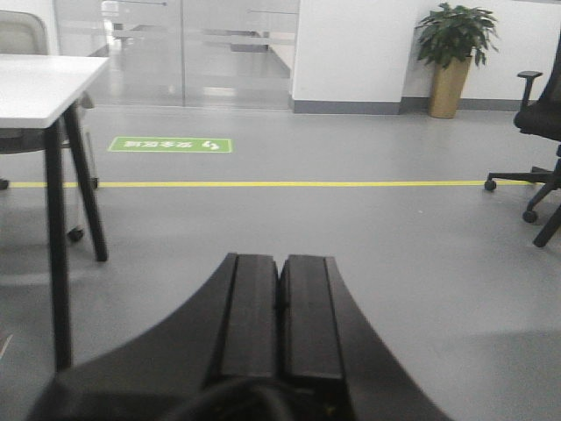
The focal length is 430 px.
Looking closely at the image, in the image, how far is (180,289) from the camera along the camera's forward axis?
1.513 metres

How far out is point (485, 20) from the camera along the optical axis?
3.457m

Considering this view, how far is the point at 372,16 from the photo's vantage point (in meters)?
3.429

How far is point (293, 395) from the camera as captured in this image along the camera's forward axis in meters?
0.076

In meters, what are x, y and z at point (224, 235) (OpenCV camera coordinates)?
(-0.196, 0.190, 1.858)

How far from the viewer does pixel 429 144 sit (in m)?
3.157

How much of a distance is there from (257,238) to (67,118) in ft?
2.933

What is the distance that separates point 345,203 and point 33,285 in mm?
1420

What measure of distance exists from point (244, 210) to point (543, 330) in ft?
4.152

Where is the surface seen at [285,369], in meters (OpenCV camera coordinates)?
(0.003, 0.033, 0.079)

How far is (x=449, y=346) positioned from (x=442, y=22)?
9.615 ft

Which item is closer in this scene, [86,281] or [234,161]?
[86,281]

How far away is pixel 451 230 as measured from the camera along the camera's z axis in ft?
6.661

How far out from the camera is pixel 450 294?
5.224 ft

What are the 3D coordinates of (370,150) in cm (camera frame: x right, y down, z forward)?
(68.4, -28.1, 295.5)

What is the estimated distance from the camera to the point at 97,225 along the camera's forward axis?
5.030 ft

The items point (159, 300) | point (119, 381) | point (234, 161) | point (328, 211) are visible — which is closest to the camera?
point (119, 381)

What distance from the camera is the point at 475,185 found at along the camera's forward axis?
8.291ft

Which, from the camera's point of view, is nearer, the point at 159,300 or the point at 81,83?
the point at 81,83

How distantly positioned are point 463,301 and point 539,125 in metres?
1.025

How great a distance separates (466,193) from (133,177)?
1836 millimetres

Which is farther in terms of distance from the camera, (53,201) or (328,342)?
(53,201)

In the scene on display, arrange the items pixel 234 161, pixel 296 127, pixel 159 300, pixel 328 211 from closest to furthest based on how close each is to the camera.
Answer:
pixel 159 300 < pixel 328 211 < pixel 234 161 < pixel 296 127
